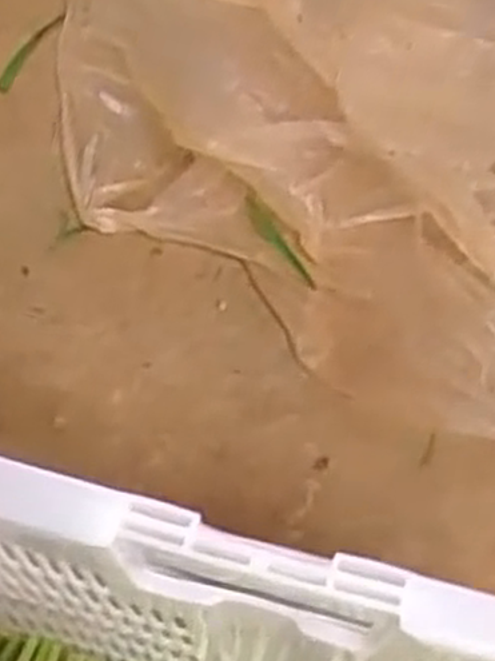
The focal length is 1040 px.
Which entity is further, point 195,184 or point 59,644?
point 195,184

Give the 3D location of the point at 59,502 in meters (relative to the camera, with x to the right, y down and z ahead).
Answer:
(-0.070, 0.065, 0.387)

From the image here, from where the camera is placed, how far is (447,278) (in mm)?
790

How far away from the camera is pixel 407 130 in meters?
0.81

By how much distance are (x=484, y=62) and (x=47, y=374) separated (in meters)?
0.43

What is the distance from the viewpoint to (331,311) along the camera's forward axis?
0.80 meters

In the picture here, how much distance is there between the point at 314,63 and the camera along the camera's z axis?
32.64 inches

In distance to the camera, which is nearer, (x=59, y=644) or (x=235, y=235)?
(x=59, y=644)

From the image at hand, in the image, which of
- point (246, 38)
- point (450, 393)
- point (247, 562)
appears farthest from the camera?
point (246, 38)

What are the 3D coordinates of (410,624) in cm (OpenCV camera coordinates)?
(5.9, 10.6, 36.4)

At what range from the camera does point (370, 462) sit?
762 mm

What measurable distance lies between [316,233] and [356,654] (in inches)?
16.95

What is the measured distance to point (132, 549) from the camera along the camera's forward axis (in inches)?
15.32

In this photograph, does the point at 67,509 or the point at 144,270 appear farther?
the point at 144,270

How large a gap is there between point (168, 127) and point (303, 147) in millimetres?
116

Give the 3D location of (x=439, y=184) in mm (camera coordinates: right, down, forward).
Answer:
(143, -107, 779)

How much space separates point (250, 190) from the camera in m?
0.82

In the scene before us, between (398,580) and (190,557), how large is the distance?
77 millimetres

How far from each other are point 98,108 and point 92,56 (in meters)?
0.05

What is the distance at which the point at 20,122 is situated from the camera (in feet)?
3.00

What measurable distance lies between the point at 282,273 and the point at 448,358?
14.7 cm

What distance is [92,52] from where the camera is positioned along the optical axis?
2.942 feet

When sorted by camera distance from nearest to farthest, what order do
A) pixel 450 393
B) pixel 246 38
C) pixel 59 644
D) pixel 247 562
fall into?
pixel 247 562 → pixel 59 644 → pixel 450 393 → pixel 246 38
